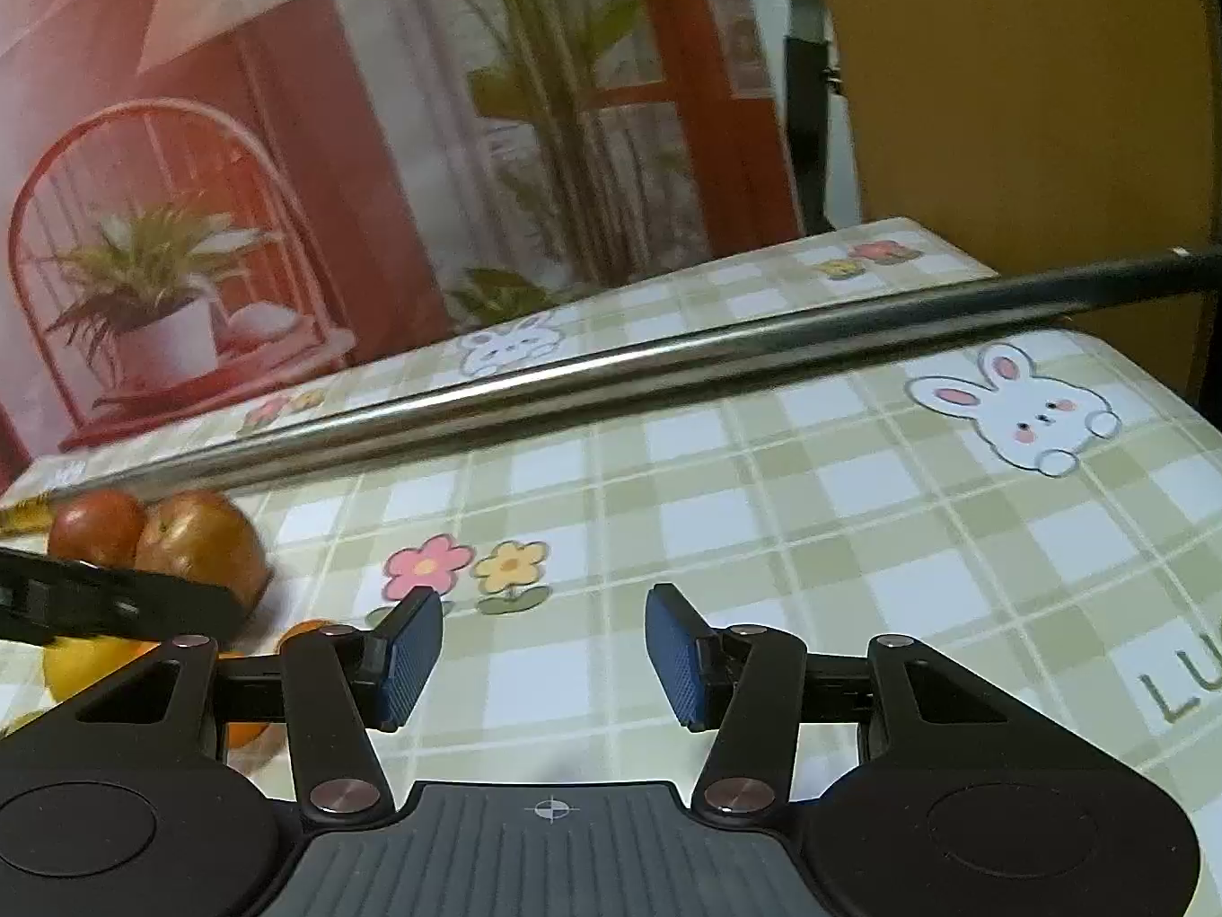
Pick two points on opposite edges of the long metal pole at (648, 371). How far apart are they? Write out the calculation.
True span ≈ 2.9 cm
Endpoints: (642, 344), (654, 399)
Span in the image = √((654 − 642)² + (399 − 344)²) = 56 px
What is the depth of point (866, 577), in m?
0.212
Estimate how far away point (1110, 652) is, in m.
0.146
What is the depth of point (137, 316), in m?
0.695
